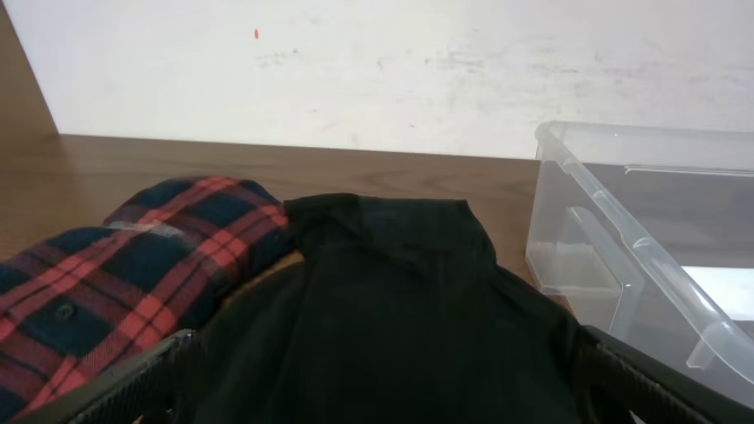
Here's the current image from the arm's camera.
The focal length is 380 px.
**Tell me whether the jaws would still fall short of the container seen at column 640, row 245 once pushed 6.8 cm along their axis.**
yep

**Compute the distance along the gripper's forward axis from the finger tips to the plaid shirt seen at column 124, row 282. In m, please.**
0.134 m

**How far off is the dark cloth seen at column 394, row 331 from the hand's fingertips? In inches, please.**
6.7 in

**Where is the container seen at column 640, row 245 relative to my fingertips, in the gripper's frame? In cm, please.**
right 13.9 cm / down 3.2 cm / forward 10.3 cm

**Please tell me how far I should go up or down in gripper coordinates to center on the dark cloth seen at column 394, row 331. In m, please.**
down 0.113 m

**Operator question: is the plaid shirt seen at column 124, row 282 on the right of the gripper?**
nope

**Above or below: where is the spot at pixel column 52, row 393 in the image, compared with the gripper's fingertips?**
below

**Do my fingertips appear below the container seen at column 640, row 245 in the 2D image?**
yep

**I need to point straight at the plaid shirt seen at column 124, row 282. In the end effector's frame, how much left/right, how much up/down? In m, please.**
left 0.169 m / down 0.079 m

